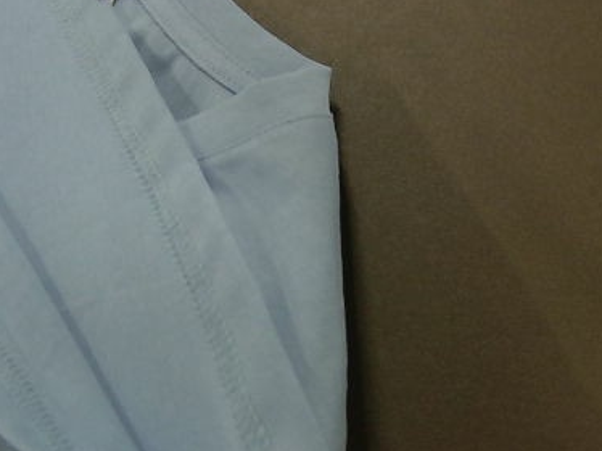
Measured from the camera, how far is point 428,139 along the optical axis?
23.1cm

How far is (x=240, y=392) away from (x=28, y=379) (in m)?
0.070

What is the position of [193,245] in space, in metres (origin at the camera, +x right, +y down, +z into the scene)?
(-0.032, 0.006, 0.223)

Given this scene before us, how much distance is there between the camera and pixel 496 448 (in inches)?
7.99

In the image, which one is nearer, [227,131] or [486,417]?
[486,417]

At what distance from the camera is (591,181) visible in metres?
0.219

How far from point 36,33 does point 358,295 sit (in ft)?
0.505

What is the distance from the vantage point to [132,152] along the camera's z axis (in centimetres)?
24.0

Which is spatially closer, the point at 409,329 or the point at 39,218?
the point at 409,329

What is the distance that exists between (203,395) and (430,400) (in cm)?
6.2

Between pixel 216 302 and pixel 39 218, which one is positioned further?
pixel 39 218

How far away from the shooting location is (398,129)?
9.21 inches

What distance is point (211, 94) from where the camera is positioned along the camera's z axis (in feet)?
0.817

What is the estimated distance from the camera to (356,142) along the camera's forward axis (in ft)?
0.773

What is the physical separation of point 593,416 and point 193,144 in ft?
0.457

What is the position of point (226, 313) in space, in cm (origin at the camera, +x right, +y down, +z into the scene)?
(-2.1, 2.5, 21.3)

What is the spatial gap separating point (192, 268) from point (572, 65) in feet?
0.421

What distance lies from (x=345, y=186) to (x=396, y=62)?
1.74 inches

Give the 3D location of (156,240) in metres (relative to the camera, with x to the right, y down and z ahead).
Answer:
(-0.045, 0.005, 0.227)

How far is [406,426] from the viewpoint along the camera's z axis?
0.685ft

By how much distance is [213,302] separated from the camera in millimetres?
215
